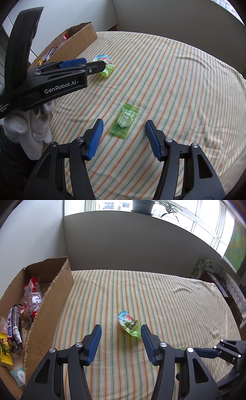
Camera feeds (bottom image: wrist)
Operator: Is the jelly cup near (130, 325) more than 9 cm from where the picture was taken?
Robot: Yes.
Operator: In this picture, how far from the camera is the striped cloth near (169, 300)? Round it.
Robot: Estimated at 19 cm.
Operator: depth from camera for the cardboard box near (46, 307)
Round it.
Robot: Roughly 9 cm from the viewpoint.
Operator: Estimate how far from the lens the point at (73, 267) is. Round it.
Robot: The camera is 63 cm from the point at (73, 267).
